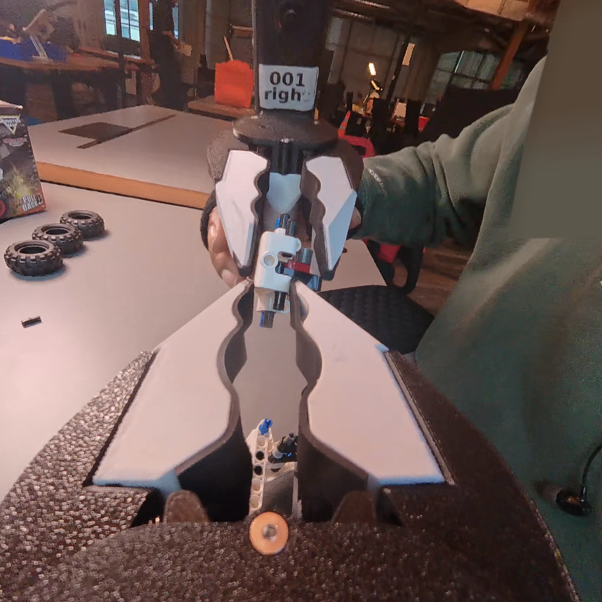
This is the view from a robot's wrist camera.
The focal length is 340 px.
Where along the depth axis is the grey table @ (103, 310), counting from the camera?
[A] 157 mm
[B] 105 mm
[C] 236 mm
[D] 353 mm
D
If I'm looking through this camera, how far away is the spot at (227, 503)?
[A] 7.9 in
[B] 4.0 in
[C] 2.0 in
A
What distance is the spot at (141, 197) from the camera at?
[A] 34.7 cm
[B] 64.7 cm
B
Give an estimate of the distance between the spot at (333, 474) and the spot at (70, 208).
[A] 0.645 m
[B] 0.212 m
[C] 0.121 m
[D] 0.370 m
A
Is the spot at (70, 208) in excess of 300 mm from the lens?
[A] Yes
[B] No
A
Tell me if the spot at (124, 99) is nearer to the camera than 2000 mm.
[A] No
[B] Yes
A
